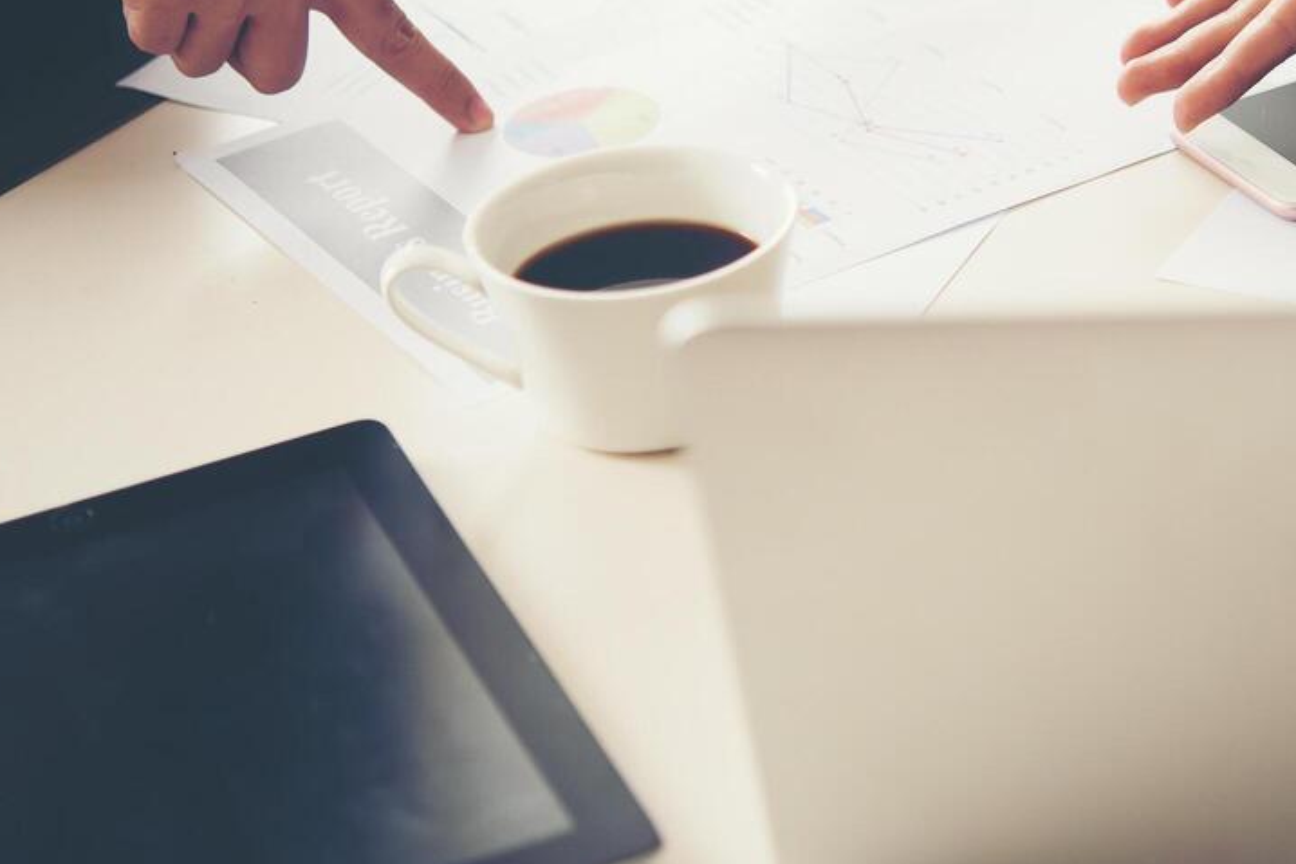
What's the grasp width for the white coffee cup at (620, 325)?
About 10.4 cm
Please tell me the depth of the white coffee cup at (620, 325) as seen from the camera.
About 80.1 cm
What is the distance between the camera and the tablet screen at (174, 742)?
About 71.4 cm
